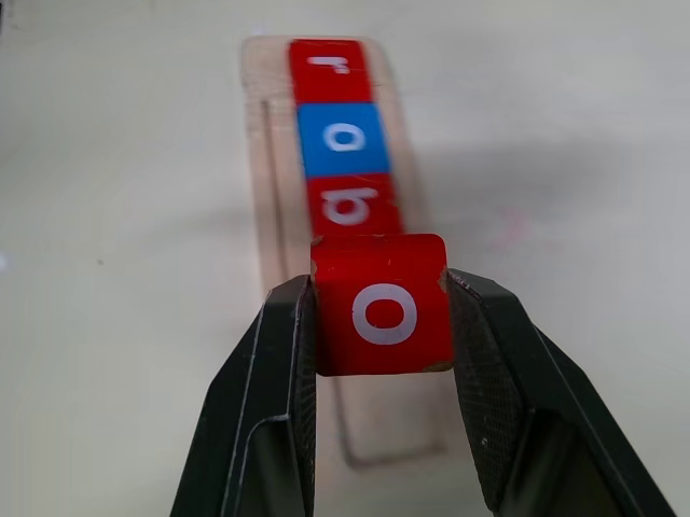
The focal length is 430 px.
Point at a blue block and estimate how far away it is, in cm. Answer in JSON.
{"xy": [341, 135], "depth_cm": 15.4}
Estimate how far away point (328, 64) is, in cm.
16.5
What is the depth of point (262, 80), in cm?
16.4
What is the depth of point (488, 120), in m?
0.178
